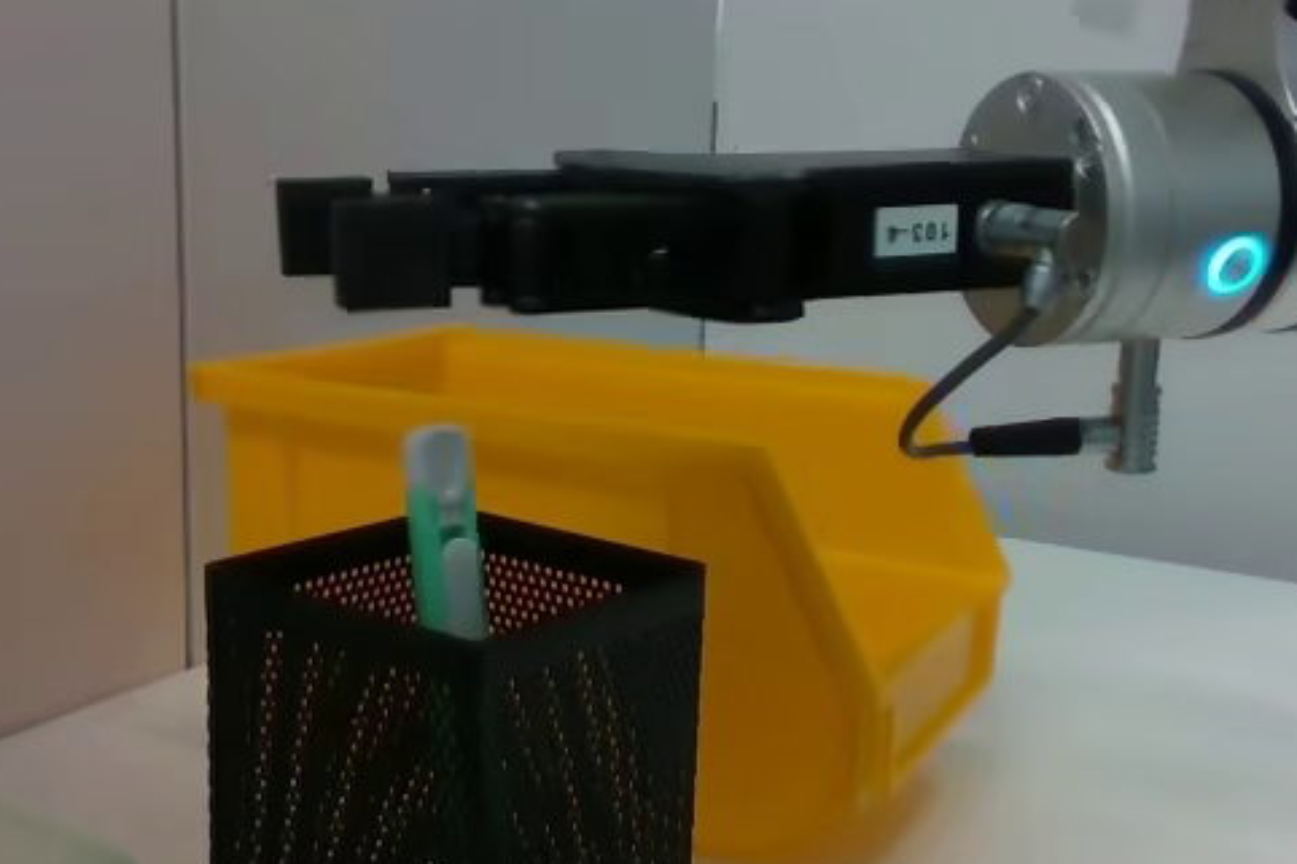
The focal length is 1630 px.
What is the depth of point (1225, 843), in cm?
48.3
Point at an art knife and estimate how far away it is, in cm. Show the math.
Position in the image: (439, 534)
Edges: (409, 536), (478, 530)
Size in the image = sqrt((478 - 409)^2 + (536 - 530)^2) = 69 px
Physical size: about 1.4 cm
Depth = focal length * physical size / size in the image = 1630 * 1.4 / 69 = 33.1 cm
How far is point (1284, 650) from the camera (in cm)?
66.8
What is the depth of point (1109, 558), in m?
0.799
